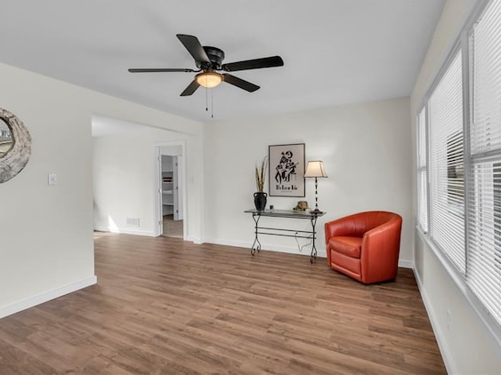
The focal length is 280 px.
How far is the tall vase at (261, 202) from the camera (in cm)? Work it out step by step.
Edges: (260, 191), (260, 211)
True size ≈ 33.5 cm
Size in pixels = 211 - 191 = 20 px
Distance from the camera = focal length * true size / size in pixels = 280 * 33.5 / 20 = 469.0 cm
